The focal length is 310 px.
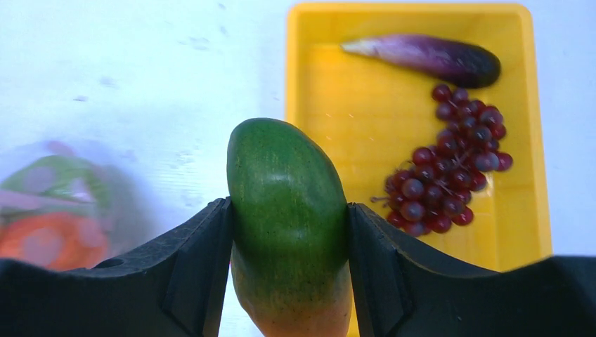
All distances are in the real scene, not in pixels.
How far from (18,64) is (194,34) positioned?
0.222m

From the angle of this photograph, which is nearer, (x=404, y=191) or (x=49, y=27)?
(x=404, y=191)

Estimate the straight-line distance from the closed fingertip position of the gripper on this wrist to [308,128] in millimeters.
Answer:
217

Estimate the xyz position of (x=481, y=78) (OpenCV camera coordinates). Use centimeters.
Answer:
(19.9, -9.6, 32.4)

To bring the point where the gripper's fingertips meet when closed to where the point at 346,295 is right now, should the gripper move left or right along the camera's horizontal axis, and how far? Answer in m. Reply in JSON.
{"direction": "right", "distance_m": 0.026}

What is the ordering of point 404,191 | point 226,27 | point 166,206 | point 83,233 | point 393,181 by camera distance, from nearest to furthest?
1. point 83,233
2. point 404,191
3. point 393,181
4. point 166,206
5. point 226,27

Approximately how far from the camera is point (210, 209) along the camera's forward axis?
123 mm

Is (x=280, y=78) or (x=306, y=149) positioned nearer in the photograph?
(x=306, y=149)

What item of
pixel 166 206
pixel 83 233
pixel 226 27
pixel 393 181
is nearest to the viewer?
pixel 83 233

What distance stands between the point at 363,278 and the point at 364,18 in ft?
0.948

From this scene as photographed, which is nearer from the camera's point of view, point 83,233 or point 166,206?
point 83,233

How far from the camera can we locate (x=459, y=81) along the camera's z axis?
0.333m

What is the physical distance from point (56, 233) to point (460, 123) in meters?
0.379

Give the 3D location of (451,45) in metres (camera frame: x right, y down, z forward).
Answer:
(0.167, -0.132, 0.325)

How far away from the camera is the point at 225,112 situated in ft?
1.190

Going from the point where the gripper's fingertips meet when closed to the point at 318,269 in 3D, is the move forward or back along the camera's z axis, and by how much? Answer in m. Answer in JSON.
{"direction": "back", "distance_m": 0.025}

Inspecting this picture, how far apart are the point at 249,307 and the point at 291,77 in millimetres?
226

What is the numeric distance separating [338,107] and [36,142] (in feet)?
1.193

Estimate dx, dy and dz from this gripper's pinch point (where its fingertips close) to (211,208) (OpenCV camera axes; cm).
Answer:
(-3.2, -0.2, -2.3)

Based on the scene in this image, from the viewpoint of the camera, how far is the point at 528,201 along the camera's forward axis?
0.290 meters

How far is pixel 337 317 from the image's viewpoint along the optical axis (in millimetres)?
134

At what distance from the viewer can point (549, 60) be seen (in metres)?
0.362

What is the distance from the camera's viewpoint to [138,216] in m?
0.349

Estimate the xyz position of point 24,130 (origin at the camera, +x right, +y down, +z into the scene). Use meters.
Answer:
(-0.328, -0.046, 0.364)

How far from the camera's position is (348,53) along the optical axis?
364mm

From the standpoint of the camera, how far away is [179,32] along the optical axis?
376 millimetres

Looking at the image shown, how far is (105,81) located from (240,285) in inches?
13.82
